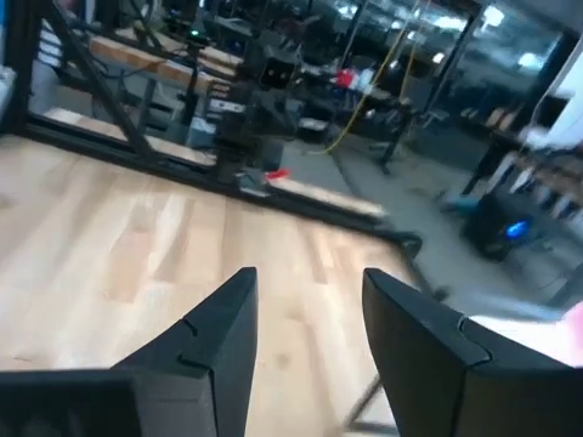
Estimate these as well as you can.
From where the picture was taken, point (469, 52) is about 174.1 inches away.
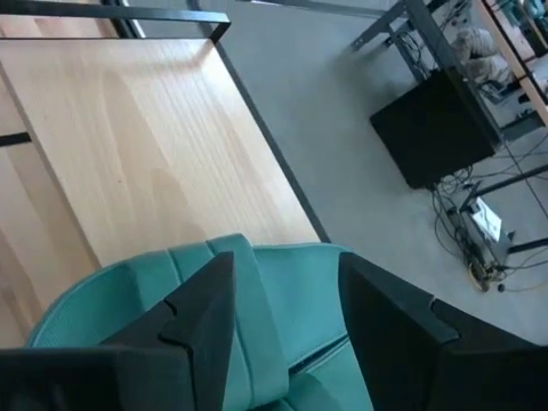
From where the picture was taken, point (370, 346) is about 3.4 inches away.
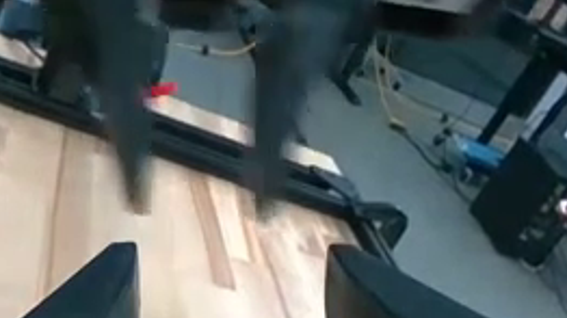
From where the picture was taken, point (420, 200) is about 147.6 inches away.
